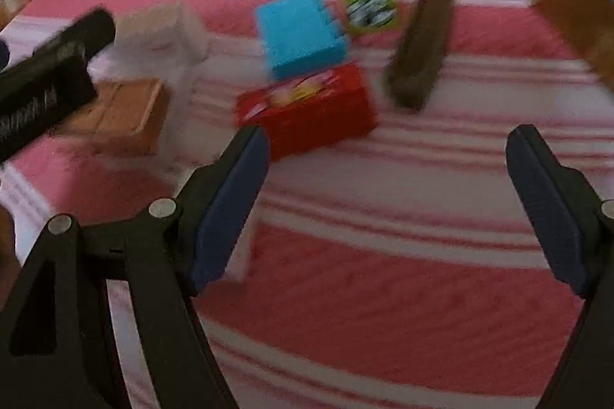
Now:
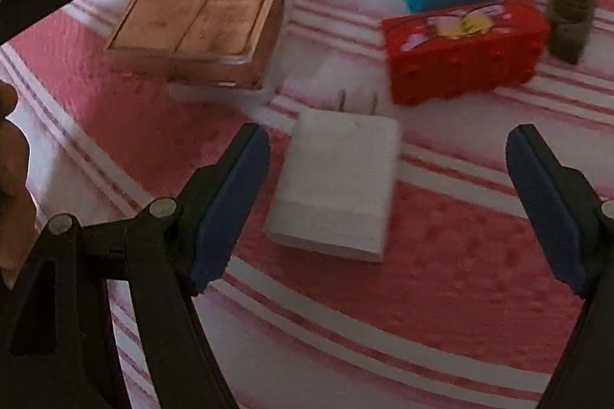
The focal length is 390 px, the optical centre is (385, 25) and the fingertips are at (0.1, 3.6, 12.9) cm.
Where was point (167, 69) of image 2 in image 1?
[92, 145]
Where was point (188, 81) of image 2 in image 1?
[106, 153]
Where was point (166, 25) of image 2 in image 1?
[91, 111]
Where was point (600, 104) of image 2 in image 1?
[444, 143]
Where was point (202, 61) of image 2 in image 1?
[111, 137]
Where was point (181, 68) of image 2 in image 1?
[100, 143]
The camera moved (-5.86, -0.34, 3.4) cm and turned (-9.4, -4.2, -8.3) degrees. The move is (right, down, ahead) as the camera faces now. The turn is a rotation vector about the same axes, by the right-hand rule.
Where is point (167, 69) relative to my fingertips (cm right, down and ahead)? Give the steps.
Same point in image 1: (92, 145)
Lens distortion: too large to triangulate
Depth by eye ≈ 13.1 cm
Right of the camera ≈ -8.3 cm
Down from the camera ≈ 1.7 cm
Offset = (right, down, depth) - fingertips = (-8.3, 1.7, 13.1) - (0.1, 3.6, 12.9) = (-8.4, -1.9, 0.2) cm
Between the fingers? no
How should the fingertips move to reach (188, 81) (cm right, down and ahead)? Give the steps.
Same point in image 1: (106, 153)
Lens distortion: too large to triangulate
Depth by eye ≈ 13.3 cm
Right of the camera ≈ -7.4 cm
Down from the camera ≈ 2.1 cm
Offset = (right, down, depth) - fingertips = (-7.4, 2.1, 13.3) - (0.1, 3.6, 12.9) = (-7.5, -1.5, 0.4) cm
Between the fingers? no
